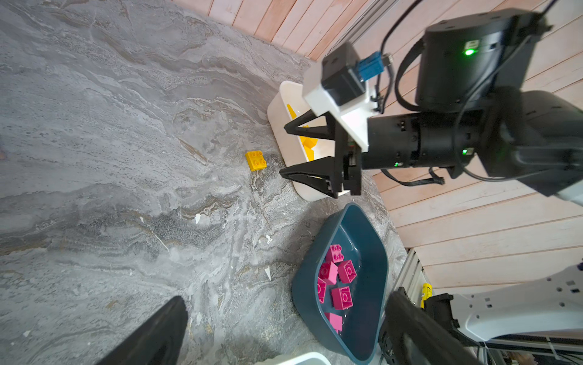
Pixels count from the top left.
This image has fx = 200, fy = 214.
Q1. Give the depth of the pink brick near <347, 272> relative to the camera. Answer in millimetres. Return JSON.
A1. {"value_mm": 402}

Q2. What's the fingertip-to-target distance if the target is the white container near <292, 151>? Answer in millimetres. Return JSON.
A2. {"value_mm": 324}

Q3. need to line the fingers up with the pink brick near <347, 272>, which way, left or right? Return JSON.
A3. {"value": "right"}

